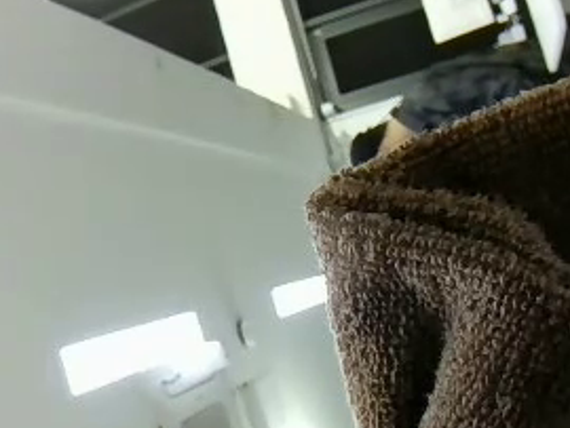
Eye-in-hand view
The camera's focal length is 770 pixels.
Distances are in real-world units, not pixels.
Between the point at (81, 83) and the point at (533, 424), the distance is 3.14m.
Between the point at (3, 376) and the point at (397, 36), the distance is 4.35m.
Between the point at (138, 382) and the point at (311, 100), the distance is 3.38m.
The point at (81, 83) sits 3.07m from the camera.
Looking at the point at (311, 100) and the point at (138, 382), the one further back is the point at (311, 100).
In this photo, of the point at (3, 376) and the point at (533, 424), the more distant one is the point at (3, 376).
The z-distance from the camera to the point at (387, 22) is 5.70m.
